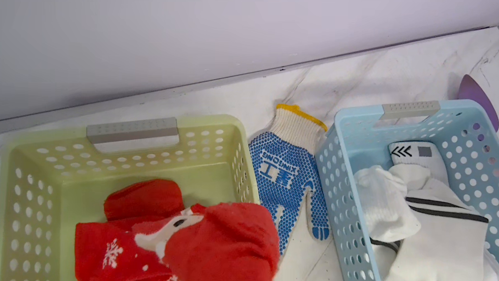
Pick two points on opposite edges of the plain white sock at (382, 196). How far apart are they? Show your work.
True size ~ 8.7 cm
Opposite edges: (371, 167), (398, 239)
Size in the image = sqrt((398 - 371)**2 + (239 - 167)**2) = 77 px
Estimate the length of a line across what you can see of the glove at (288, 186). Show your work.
True size ~ 16.1 cm
Opposite edges: (287, 105), (290, 233)
Size in the image = sqrt((290 - 287)**2 + (233 - 105)**2) = 128 px
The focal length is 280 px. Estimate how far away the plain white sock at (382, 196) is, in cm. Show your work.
Depth = focal length * true size / size in the image = 280 * 8.7 / 77 = 31.6 cm
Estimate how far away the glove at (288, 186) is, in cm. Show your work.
Depth = focal length * true size / size in the image = 280 * 16.1 / 128 = 35.2 cm
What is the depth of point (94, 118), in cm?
35.1
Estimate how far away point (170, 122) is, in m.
0.27
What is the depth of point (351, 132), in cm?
33.8
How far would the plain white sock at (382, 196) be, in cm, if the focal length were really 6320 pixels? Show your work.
Depth = focal length * true size / size in the image = 6320 * 8.7 / 77 = 714.1 cm
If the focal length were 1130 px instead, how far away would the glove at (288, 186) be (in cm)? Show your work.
Depth = focal length * true size / size in the image = 1130 * 16.1 / 128 = 142.1 cm
